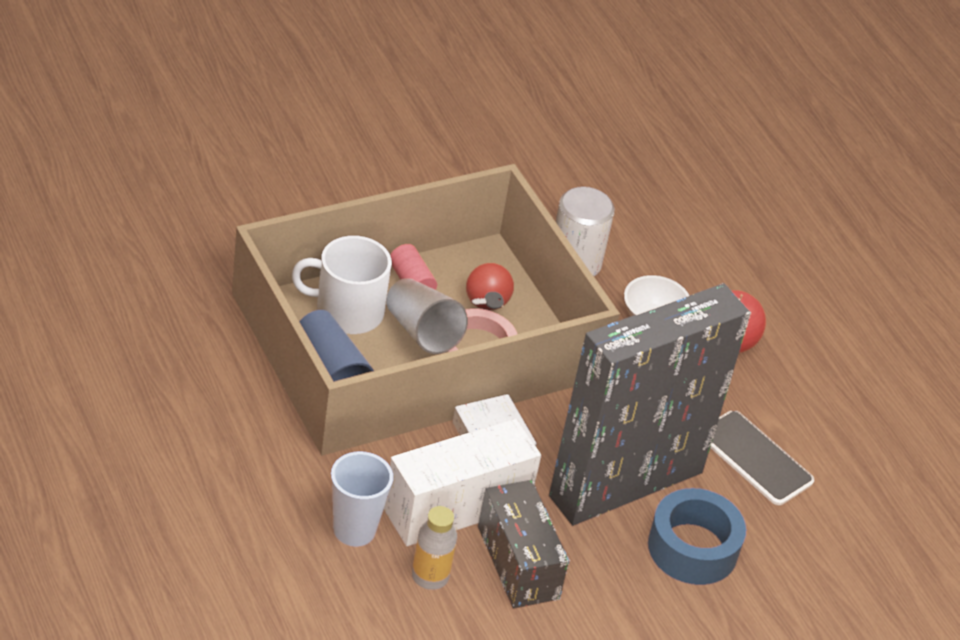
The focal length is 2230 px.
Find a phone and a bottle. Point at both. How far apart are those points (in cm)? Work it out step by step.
Phone: at (759, 459), depth ≈ 282.9 cm
Bottle: at (435, 549), depth ≈ 257.2 cm
Difference across the image ≈ 41.5 cm
Depth difference = 282.9 - 257.2 = 25.7 cm
Total distance = √(difference across the image² + depth difference²) = √(41.5² + 25.7²) = 48.8 cm
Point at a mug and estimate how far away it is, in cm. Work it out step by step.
Position in the image: (350, 282)
Edges: (322, 309), (383, 248)
Size in pixels = √((383 - 322)² + (309 - 248)²) = 86 px
Actual size ≈ 11.3 cm
Depth = focal length · actual size / size in pixels = 2230 · 11.3 / 86 = 293.0 cm
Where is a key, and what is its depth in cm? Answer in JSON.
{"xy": [491, 300], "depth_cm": 290.9}
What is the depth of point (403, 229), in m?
2.978
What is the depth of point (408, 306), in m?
2.850
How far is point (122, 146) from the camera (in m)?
3.106
